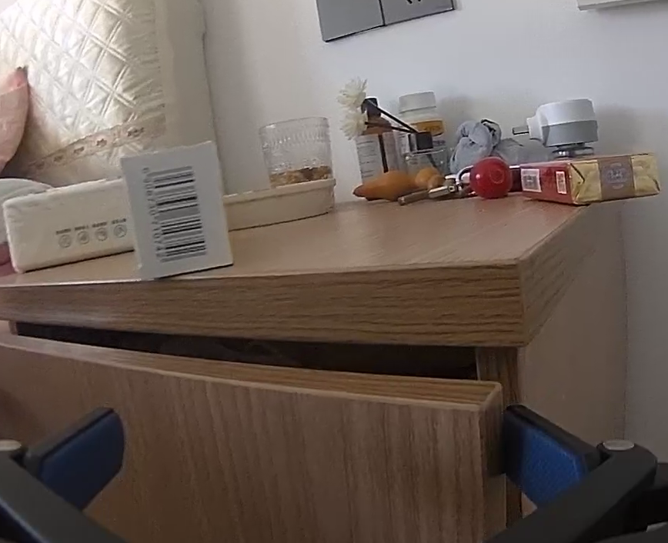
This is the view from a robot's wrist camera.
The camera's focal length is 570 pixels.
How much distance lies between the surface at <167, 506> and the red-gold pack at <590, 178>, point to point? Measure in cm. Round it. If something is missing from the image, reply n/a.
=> 23 cm
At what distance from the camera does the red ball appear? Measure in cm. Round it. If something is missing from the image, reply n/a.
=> It's roughly 37 cm from the lens.
